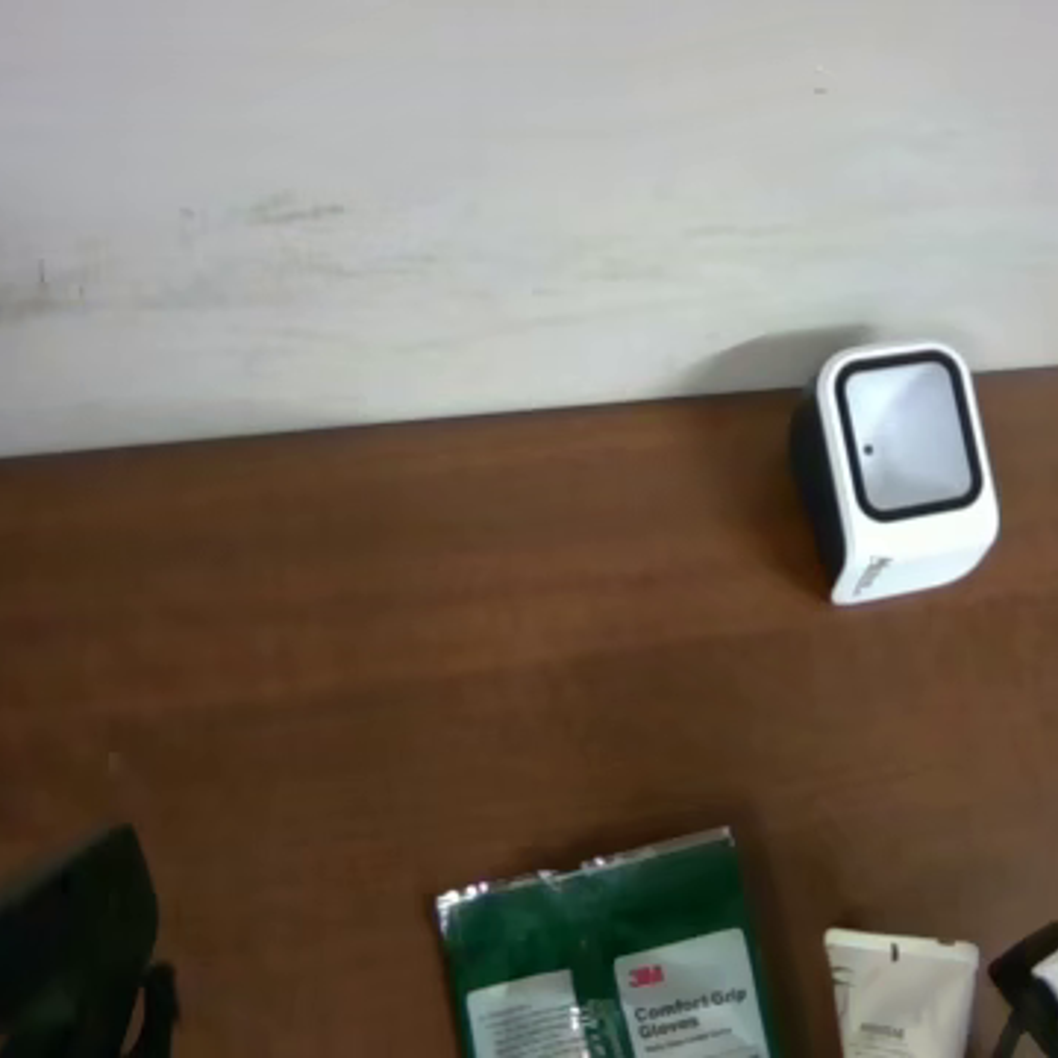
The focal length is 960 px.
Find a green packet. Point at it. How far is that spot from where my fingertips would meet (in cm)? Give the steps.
Where the fingertips would meet: pixel (622, 871), depth ≈ 9.5 cm
Green packet: pixel (603, 956), depth ≈ 43.7 cm
Ahead = object depth - fingertip depth = 43.7 - 9.5 = 34.2 cm
Right of the fingertips ≈ -1.2 cm
Down from the fingertips ≈ 16.1 cm
Straight-line distance = sqrt(ahead^2 + right^2 + down^2) = sqrt(34.2^2 + (-1.2)^2 + 16.1^2) = 37.8 cm
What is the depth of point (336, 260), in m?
0.42
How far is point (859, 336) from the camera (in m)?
0.56
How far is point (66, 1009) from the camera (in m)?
0.08
